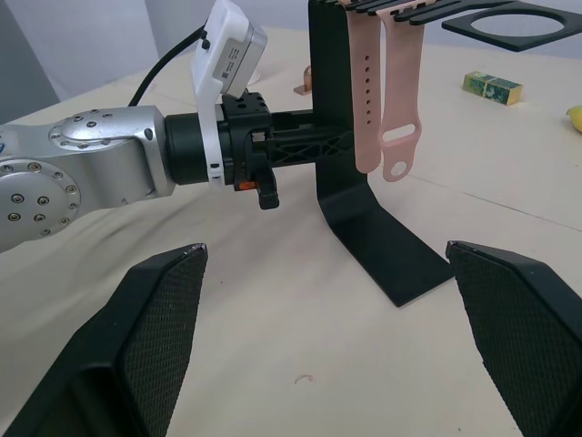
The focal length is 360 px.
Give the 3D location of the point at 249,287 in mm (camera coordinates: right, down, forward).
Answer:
(-30, 54, 267)

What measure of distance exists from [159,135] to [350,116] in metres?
0.126

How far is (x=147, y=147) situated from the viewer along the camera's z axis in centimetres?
22.1

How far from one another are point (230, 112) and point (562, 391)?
20.7 centimetres

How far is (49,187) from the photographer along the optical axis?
203 millimetres

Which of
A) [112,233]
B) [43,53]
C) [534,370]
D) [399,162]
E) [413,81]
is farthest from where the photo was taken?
[43,53]

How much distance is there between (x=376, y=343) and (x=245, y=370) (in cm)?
8.2

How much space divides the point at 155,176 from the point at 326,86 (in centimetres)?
12.6

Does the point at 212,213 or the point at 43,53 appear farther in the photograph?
the point at 43,53

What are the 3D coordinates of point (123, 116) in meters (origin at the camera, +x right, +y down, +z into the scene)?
(-0.104, -0.061, 0.223)

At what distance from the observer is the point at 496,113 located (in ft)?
1.417

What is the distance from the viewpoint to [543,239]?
26.8 cm

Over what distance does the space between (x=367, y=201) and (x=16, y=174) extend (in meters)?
0.241

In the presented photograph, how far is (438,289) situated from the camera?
0.810 ft

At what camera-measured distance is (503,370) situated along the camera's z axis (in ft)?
0.253

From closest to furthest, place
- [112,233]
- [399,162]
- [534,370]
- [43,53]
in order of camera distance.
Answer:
[534,370] < [399,162] < [112,233] < [43,53]

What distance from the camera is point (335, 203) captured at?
0.299 m

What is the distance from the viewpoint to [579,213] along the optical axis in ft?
0.933

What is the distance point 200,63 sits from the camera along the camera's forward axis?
20.8cm

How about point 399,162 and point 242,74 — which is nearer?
point 242,74

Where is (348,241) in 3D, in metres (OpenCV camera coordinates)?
(0.047, 0.022, 0.286)

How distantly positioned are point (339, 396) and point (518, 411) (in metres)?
0.142

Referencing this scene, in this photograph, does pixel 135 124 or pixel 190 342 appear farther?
pixel 135 124
